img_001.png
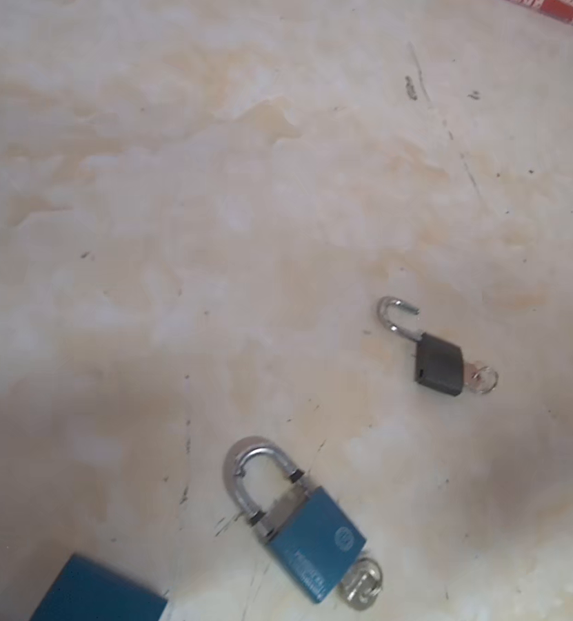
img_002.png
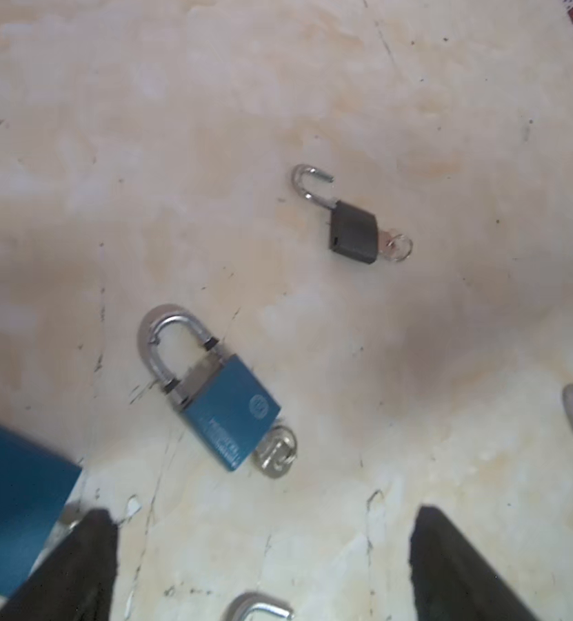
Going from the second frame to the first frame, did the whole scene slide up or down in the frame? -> down
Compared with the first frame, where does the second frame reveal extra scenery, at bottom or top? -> bottom
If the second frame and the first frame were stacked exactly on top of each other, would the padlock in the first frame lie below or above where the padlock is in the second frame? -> below
